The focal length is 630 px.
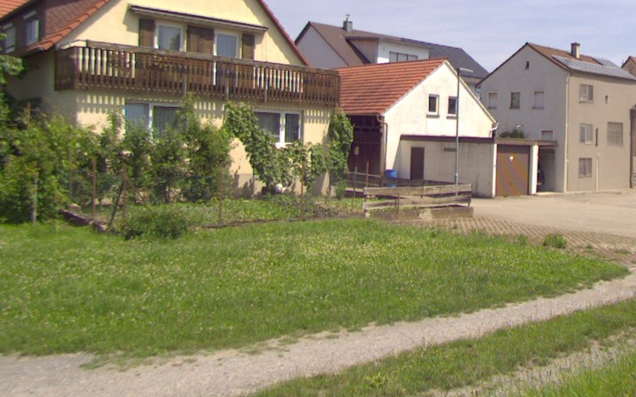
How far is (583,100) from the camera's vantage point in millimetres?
39532

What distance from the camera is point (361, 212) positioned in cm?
1590

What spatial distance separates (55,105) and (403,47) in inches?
1172

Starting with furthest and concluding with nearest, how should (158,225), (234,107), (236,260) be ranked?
1. (234,107)
2. (158,225)
3. (236,260)

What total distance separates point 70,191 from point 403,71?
2113cm

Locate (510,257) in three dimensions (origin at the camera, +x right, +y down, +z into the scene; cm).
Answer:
(321, 95, 1021)

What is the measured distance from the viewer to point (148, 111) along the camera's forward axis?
2019cm

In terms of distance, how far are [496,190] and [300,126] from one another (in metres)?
9.12

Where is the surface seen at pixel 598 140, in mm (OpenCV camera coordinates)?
(19387, -3828, 41202)

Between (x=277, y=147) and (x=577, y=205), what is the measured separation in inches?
451

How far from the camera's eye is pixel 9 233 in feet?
42.6

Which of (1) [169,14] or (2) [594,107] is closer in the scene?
(1) [169,14]

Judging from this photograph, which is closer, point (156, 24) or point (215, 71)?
point (156, 24)

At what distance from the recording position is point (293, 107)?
22.9 metres

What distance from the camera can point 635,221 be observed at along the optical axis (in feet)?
56.1

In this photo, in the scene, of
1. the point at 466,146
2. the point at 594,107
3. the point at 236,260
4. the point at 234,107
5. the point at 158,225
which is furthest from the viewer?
the point at 594,107

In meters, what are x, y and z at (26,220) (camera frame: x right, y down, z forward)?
(-5.98, 0.39, 14.29)

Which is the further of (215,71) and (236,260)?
(215,71)

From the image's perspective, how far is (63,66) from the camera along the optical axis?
19.3m

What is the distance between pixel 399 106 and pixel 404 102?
0.32m

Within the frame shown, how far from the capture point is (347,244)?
446 inches

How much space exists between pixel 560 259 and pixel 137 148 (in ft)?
40.1

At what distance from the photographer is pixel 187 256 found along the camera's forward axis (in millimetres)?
10119
